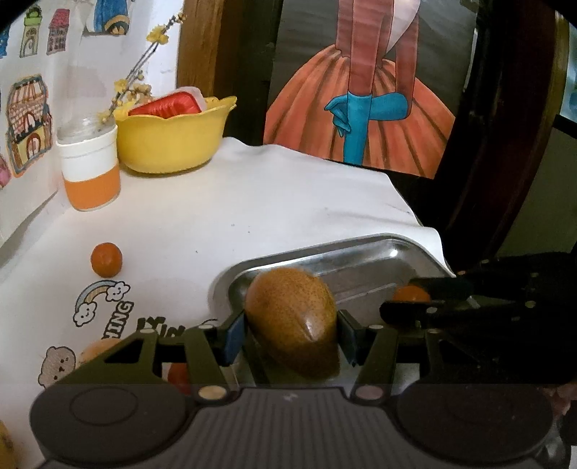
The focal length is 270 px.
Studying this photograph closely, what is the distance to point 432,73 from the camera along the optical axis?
58.9 cm

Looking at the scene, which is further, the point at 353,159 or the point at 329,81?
the point at 353,159

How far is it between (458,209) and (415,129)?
365mm

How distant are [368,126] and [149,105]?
61.0 cm

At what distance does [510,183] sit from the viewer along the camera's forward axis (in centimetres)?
58.7

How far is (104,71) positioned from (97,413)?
0.451m

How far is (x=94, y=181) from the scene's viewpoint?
245 millimetres

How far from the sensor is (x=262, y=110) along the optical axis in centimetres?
66.2

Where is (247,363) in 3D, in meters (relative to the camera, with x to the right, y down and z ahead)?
(-0.026, 0.067, 0.148)

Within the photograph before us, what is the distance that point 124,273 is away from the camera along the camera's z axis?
0.658ft

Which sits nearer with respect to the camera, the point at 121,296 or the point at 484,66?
the point at 121,296

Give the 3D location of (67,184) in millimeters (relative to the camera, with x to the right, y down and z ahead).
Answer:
(-274, -81, 233)

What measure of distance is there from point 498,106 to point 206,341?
1.022 meters

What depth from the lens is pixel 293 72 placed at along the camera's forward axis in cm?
59.6

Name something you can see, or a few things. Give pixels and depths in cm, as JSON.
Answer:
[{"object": "mango", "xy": [292, 319], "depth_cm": 12.4}]

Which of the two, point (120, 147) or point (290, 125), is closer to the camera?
point (120, 147)

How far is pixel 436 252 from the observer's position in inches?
11.36

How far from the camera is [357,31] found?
521mm
